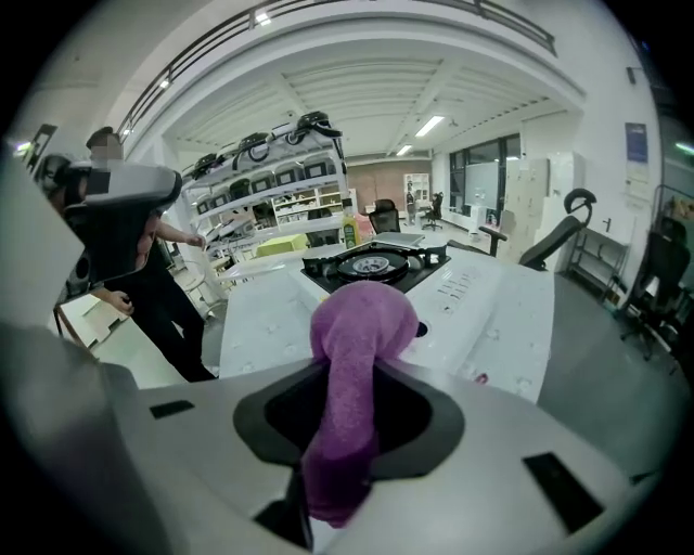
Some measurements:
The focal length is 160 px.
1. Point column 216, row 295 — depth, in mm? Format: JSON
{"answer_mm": 1850}
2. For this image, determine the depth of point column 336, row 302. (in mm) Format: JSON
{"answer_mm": 110}
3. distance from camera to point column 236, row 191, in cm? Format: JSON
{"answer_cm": 150.4}
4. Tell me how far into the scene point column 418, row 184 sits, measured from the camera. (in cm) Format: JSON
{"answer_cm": 502.1}
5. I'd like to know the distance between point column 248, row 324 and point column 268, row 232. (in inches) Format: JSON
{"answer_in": 65.6}
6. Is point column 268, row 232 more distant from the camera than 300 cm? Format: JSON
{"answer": false}
